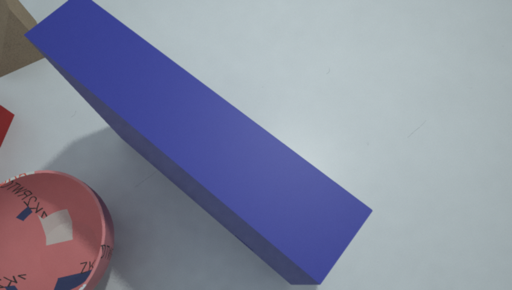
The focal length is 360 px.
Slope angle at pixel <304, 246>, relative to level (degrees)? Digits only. 0
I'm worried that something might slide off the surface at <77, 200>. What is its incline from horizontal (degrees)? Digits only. 53
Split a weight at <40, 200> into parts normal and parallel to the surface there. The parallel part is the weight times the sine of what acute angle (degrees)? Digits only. 58
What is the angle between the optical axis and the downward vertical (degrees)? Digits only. 21
